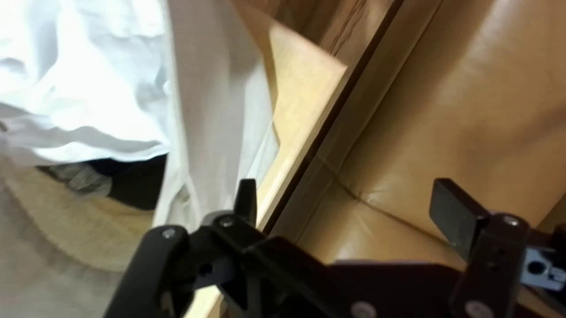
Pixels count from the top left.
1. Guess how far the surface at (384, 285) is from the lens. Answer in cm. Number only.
8.7
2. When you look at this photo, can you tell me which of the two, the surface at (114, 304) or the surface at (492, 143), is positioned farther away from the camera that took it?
surface at (492, 143)
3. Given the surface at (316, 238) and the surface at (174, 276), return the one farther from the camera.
surface at (316, 238)
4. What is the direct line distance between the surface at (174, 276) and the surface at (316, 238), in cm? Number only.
69.1
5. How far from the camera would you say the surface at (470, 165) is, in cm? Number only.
67.7
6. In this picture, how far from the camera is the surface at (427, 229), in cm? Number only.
74.4
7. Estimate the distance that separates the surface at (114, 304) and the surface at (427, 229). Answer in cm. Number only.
77.1
